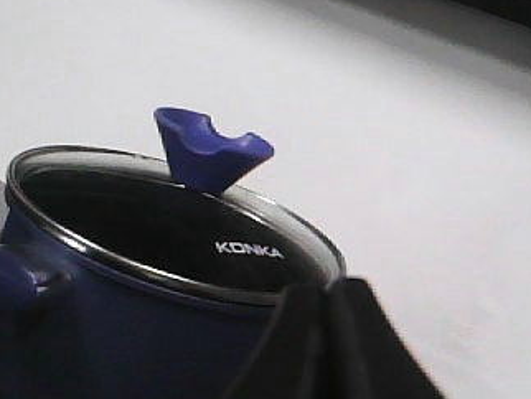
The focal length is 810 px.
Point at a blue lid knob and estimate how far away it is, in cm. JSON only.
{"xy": [208, 162], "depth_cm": 38.7}
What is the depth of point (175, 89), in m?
0.710
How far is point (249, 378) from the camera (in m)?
0.085
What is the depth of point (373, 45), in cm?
63.7
